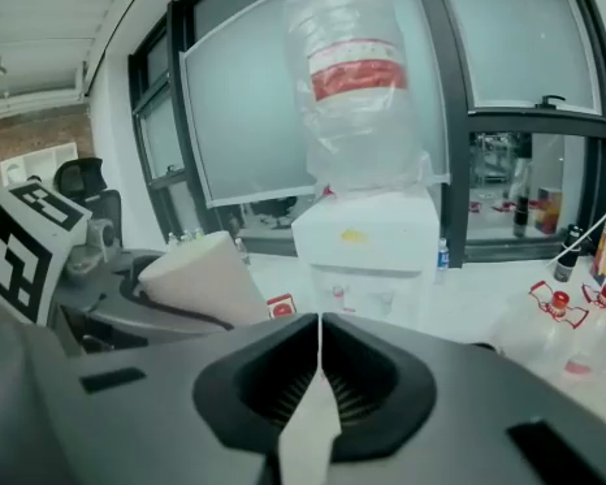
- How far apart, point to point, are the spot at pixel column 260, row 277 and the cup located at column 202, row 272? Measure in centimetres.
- Just about 101.3 cm.
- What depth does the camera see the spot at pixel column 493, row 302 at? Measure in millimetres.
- Close to 557 mm.
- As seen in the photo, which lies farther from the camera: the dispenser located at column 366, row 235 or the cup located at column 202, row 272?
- The dispenser, I'd say.
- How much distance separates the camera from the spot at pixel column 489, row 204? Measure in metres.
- Close to 0.827 m.
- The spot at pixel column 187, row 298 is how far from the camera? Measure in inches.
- Looks like 4.6 in.
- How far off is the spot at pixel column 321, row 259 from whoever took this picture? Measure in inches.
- Approximately 16.5 in.
